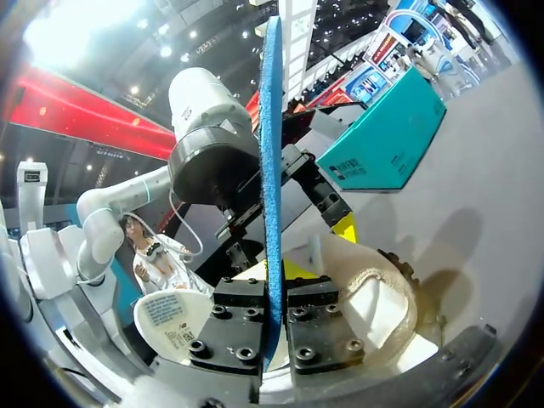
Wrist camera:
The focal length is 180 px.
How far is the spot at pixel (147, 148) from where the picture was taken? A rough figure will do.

16 feet

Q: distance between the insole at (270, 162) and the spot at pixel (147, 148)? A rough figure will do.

22 feet

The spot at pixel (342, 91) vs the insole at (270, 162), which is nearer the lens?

the insole at (270, 162)

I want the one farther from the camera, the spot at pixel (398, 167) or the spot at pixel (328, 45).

the spot at pixel (328, 45)

